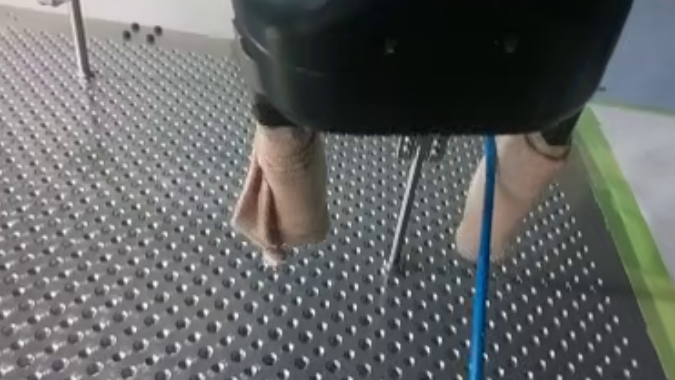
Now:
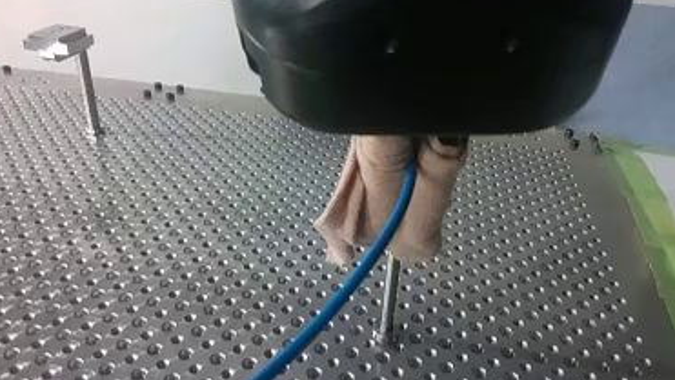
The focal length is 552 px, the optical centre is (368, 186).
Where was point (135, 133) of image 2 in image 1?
[125, 77]
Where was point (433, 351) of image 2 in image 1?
[433, 277]
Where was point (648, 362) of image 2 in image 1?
[600, 282]
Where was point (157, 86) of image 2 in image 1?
[134, 26]
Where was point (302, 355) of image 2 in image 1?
[328, 282]
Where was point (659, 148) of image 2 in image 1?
[603, 100]
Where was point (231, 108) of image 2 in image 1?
[213, 52]
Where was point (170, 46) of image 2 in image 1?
out of view
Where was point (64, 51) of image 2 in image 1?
out of view
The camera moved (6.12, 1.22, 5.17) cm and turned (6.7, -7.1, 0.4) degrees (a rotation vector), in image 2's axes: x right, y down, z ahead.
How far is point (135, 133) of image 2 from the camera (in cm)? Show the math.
Match in image 1: (125, 77)
Lens distortion: small
Corrected for the turn = (125, 77) rotated by (-6.7, 7.1, -0.4) degrees = (205, 148)
Disparity in x = 205 − 135 = 70 px
Pixels from centre = 205 − 368 = -163 px
Depth = (focal length × move right − pixels from centre × move ahead) / disparity = (552 × 6.12 − (-163) × 5.17) / 70 = (3378.24 − (-842.71)) / 70 = 4220.95 / 70 = 60.3 cm
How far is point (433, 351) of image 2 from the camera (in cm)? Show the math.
Match in image 1: (433, 277)
Lens distortion: small
Corrected for the turn = (433, 277) rotated by (-6.7, 7.1, -0.4) degrees = (507, 347)
Disparity in x = 507 − 433 = 74 px
Pixels from centre = 507 − 368 = 139 px
Depth = (focal length × move right − pixels from centre × move ahead) / disparity = (552 × 6.12 − 139 × 5.17) / 74 = (3378.24 − 718.63) / 74 = 2659.61 / 74 = 35.9 cm
